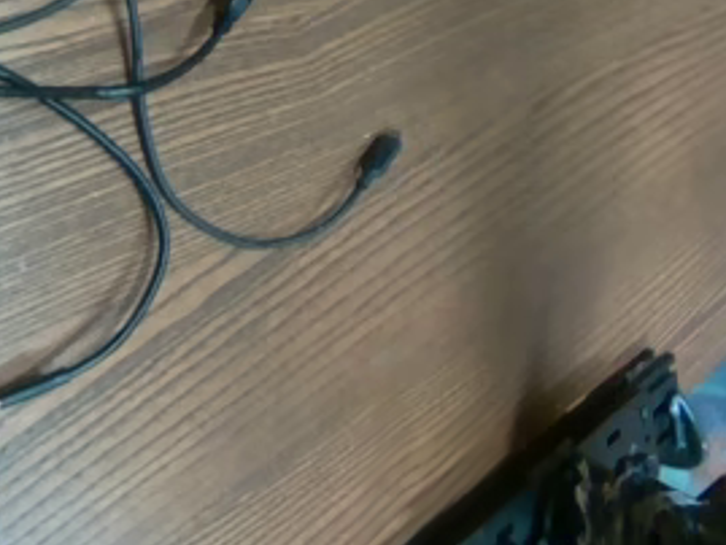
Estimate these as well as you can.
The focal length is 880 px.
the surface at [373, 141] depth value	18.0 in
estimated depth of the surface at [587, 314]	24.2 in
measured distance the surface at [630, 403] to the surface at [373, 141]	10.8 in
